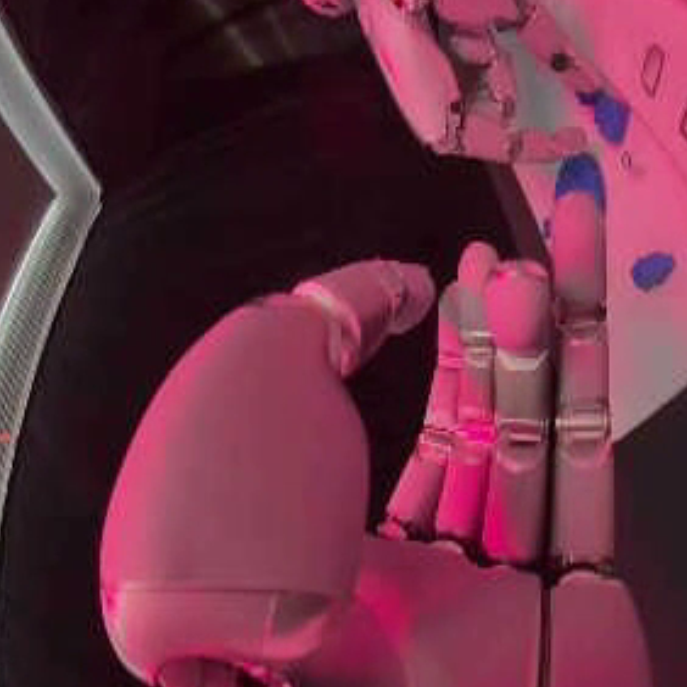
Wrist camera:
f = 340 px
How much farther than the spot at pixel 230,295 is the spot at pixel 242,198 from the camera? Roughly is fine.
Answer: 0.11 m.
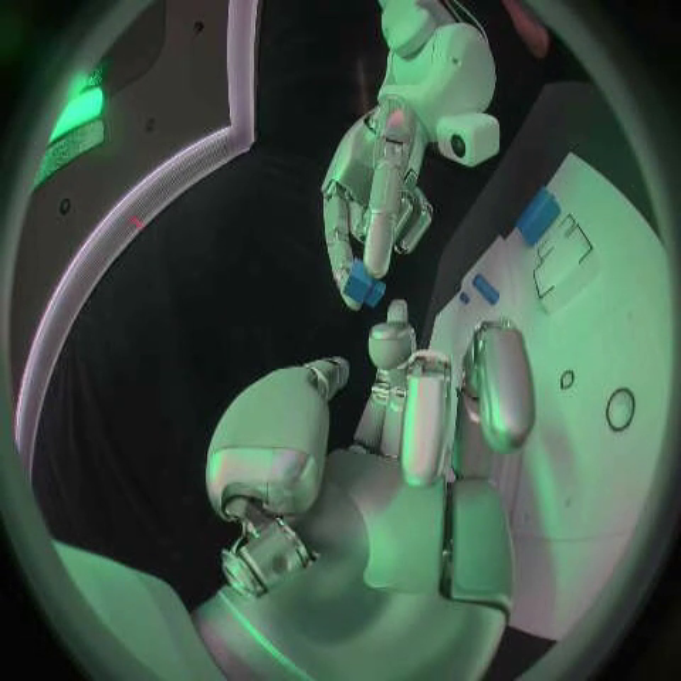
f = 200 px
How much farther than the spot at pixel 466,300 is the spot at pixel 261,205 from the camera? Roughly is fine.
Answer: 0.52 m.
